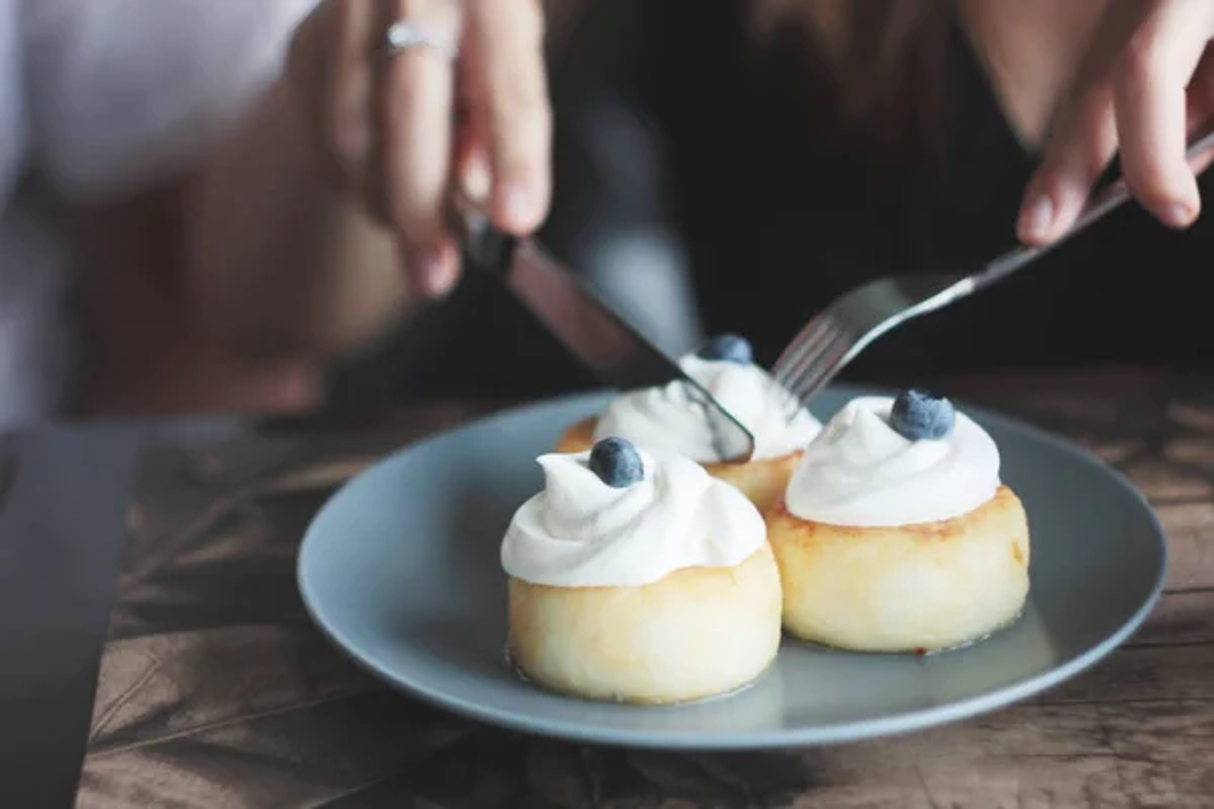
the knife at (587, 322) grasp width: 1.6 centimeters
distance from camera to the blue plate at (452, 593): 56.4 centimeters
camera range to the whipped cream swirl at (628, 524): 51.2 centimeters
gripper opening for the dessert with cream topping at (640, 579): 6.3 centimeters
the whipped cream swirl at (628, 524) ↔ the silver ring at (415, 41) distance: 20.9 centimeters
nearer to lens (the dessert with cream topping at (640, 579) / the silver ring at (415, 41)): the dessert with cream topping
